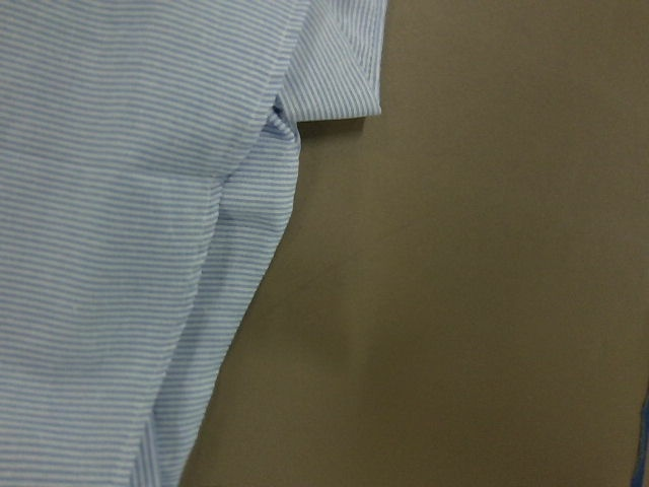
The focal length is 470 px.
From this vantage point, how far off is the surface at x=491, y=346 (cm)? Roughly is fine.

24

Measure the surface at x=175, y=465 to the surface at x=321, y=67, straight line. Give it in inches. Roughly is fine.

7

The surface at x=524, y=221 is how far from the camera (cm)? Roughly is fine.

25

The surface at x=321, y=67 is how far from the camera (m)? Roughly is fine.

0.20

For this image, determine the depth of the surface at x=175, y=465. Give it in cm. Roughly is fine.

19

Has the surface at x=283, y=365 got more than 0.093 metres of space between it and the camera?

Yes.

